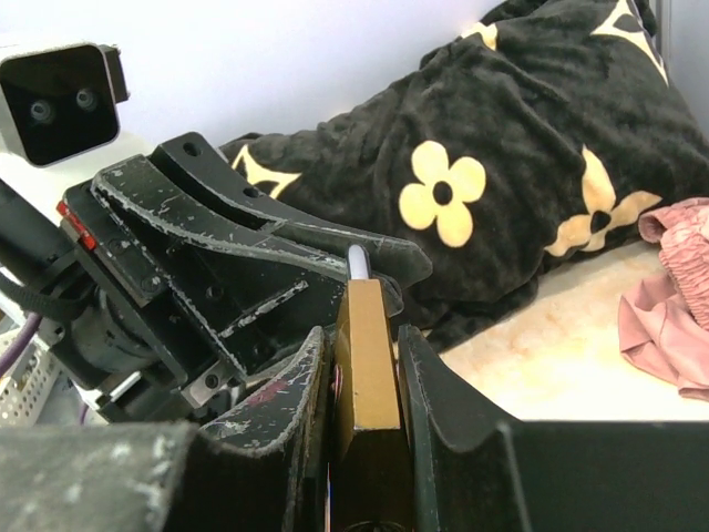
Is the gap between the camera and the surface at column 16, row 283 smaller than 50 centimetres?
Yes.
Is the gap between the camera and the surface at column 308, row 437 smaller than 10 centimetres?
Yes.
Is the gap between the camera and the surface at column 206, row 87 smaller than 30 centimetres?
No.
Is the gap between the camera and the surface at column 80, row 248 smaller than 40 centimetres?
Yes.
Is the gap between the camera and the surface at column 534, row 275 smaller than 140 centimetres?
Yes.
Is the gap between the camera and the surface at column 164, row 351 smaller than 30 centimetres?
Yes.
